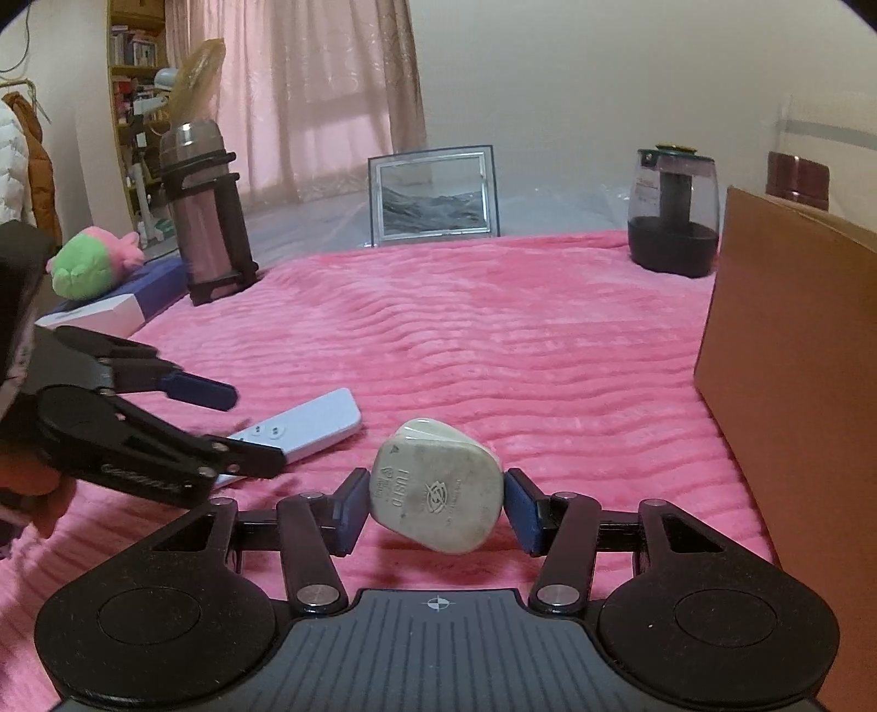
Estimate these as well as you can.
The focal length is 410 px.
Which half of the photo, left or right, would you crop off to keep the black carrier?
Right
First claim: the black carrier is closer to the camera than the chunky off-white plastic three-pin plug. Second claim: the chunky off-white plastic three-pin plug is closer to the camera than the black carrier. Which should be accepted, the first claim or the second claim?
The second claim
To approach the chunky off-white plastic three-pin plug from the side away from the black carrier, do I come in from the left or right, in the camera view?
Right
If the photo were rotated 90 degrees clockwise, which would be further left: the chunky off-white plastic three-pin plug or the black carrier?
The chunky off-white plastic three-pin plug
